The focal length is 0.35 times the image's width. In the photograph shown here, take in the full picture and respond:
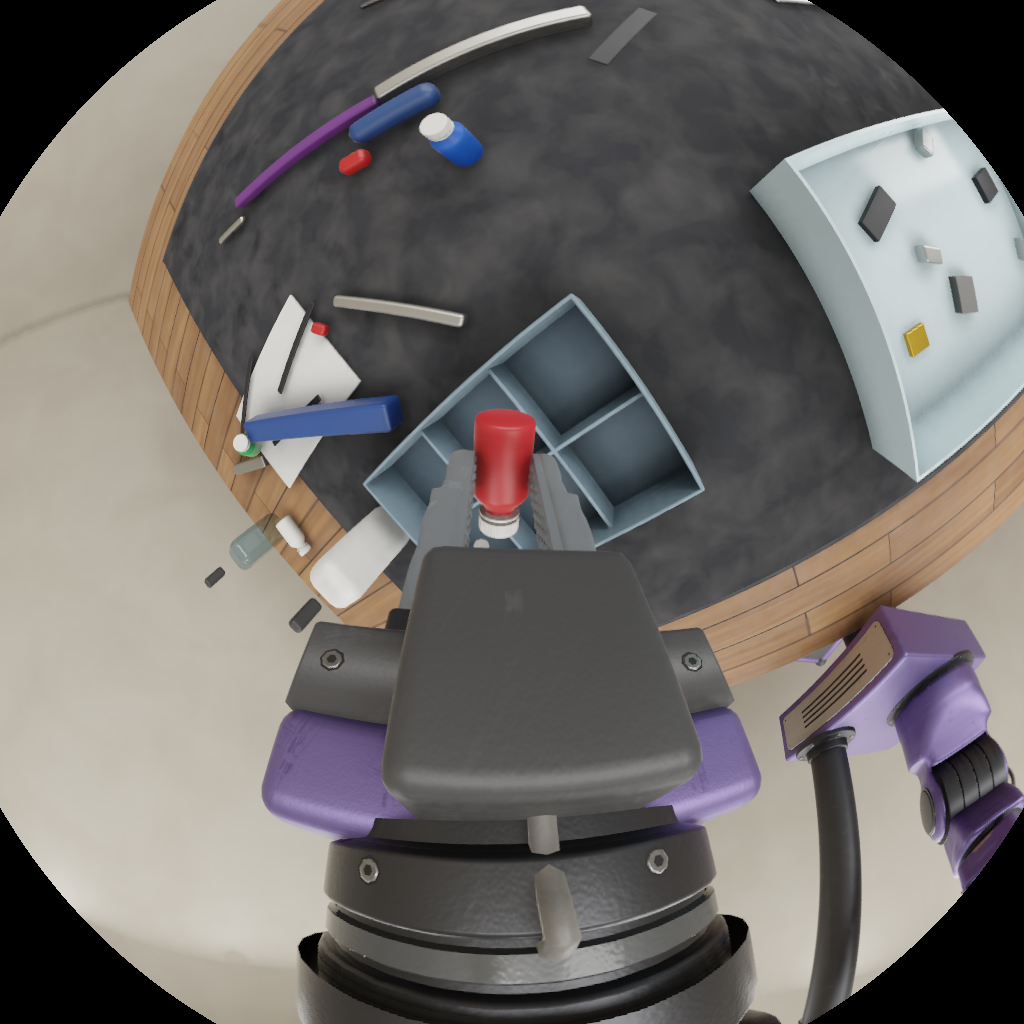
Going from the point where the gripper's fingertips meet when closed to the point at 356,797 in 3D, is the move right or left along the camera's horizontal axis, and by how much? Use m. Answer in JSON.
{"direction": "left", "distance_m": 0.017}

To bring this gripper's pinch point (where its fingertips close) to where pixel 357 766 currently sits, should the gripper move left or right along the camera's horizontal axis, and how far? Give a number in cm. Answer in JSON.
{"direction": "left", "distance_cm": 1.8}

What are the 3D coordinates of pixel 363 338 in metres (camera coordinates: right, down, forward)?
(-0.140, -0.163, 0.289)

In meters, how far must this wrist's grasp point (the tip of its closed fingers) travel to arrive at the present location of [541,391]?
0.130

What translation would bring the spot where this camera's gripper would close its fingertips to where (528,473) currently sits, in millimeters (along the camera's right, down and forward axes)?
(12, 3, -1)

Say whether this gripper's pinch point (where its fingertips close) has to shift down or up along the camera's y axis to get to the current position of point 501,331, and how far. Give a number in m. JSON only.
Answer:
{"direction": "up", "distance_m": 0.122}

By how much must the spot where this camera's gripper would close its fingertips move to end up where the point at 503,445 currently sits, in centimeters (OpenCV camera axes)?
(0.1, -0.8, -1.7)

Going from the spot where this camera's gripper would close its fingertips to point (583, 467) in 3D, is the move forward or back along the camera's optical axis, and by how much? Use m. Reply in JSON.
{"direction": "forward", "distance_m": 0.121}

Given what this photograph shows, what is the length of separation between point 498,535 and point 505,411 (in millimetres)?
62

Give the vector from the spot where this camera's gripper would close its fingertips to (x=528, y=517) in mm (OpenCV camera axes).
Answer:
(20, 26, 166)

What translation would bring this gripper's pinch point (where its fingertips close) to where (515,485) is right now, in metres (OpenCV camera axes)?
(0.006, 0.009, -0.004)

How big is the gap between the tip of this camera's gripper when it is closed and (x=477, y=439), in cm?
1.9

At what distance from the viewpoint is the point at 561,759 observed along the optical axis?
2.6cm

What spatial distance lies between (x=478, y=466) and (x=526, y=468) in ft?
0.072

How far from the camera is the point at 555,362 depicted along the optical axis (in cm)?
25.6

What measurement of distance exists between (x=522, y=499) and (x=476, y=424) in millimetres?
42

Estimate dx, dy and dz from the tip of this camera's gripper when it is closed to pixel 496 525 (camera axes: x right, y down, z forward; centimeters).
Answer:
(-0.3, 2.8, 1.1)

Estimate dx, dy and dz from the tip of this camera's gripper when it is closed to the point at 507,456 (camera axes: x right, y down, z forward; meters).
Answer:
(0.002, -0.003, -0.014)

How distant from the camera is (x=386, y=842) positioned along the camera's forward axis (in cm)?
2.8

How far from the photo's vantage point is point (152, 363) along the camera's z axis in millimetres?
952
